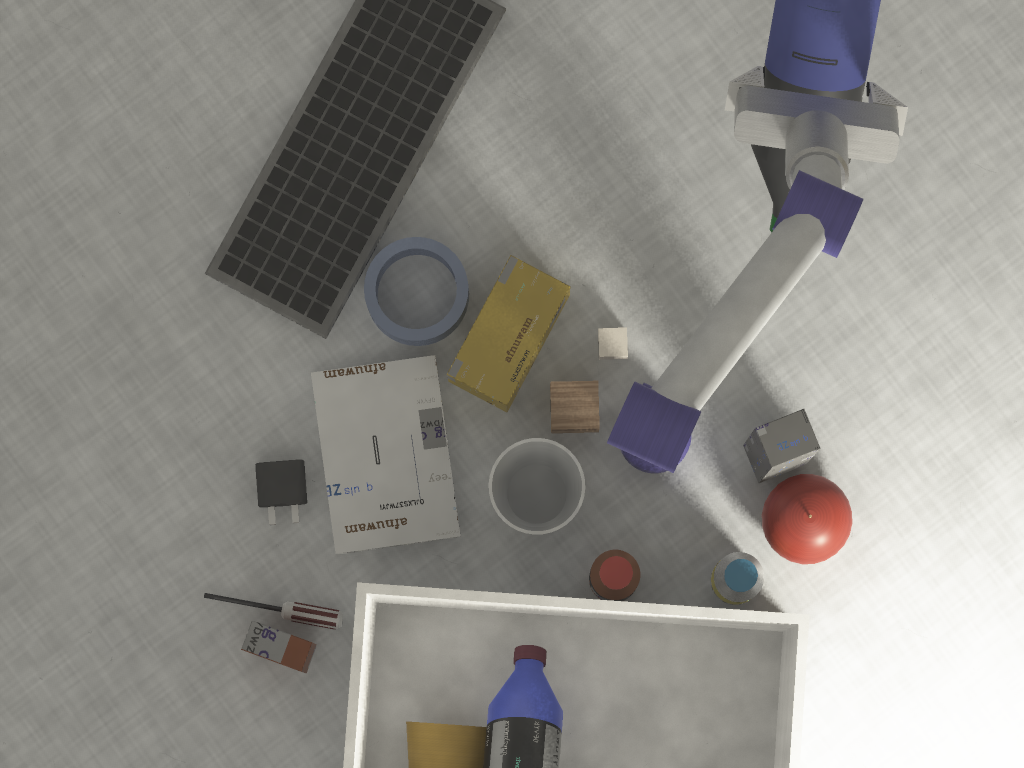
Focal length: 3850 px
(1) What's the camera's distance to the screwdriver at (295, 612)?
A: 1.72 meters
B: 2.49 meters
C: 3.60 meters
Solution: C
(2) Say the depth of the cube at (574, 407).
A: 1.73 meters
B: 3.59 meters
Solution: B
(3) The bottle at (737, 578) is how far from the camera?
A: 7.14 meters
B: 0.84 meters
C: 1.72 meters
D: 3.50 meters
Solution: D
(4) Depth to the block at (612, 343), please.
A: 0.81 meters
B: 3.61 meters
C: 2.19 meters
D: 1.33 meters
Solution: B
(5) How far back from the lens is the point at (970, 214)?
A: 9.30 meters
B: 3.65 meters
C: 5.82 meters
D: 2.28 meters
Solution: B
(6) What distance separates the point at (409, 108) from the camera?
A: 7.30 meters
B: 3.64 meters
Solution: B
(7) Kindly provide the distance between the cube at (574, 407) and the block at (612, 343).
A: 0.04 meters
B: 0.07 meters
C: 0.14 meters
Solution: B
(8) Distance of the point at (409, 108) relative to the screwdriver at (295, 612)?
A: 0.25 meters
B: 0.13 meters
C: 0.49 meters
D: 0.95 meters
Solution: C
